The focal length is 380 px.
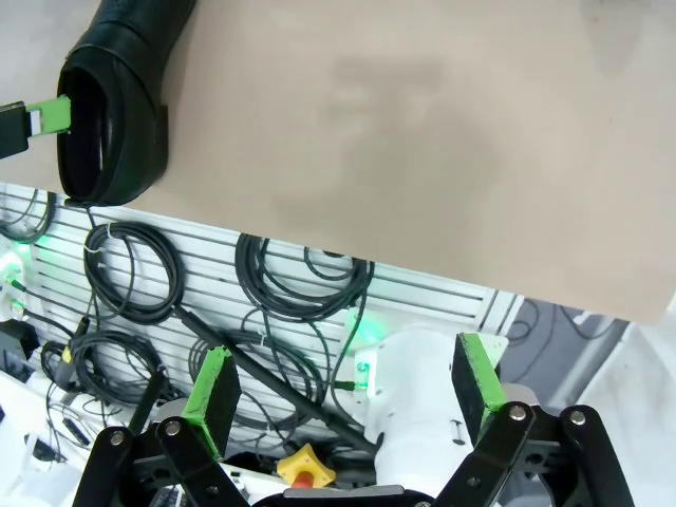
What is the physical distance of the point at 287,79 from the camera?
10.74 inches

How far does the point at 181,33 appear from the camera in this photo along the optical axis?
0.845 ft

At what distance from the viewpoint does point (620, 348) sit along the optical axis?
4.294ft

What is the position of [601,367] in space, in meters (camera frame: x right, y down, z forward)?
(1.181, 0.469, 1.403)

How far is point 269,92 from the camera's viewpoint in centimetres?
27.8

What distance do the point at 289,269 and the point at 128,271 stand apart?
26.9cm

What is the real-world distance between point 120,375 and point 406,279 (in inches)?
22.60

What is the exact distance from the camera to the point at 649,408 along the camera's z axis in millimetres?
1050

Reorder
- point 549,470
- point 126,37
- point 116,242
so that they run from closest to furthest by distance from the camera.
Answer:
point 549,470 < point 126,37 < point 116,242

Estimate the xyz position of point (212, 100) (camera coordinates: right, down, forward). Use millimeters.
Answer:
(-104, -133, 284)

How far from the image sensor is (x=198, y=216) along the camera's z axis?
0.333m

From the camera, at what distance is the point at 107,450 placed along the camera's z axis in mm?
77

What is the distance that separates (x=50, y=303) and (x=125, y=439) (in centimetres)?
72.6

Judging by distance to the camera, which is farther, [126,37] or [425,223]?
[425,223]

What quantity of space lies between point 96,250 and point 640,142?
70.7cm

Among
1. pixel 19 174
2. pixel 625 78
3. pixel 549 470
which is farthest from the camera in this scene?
pixel 19 174

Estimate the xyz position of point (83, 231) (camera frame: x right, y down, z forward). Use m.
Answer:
(-0.411, -0.050, 0.520)

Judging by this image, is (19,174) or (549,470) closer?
(549,470)

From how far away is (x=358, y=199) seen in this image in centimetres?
31.2

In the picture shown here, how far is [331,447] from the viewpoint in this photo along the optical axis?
659 millimetres

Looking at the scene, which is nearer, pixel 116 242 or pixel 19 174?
pixel 19 174

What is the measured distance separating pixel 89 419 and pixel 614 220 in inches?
37.54

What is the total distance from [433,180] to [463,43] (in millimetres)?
113
